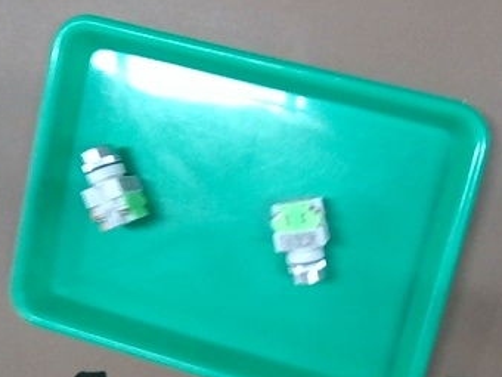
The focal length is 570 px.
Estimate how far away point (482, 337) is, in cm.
44.5
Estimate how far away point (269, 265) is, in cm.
46.0
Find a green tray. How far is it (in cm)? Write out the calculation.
Position in the image: (228, 132)
Edge pixels: (29, 174), (454, 273)
Apparent span = sqrt((454 - 29)^2 + (273 - 174)^2) = 436 px
Actual span: about 33.8 cm
Depth = focal length * actual span / apparent span = 570 * 33.8 / 436 = 44.2 cm
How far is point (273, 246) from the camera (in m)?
0.458
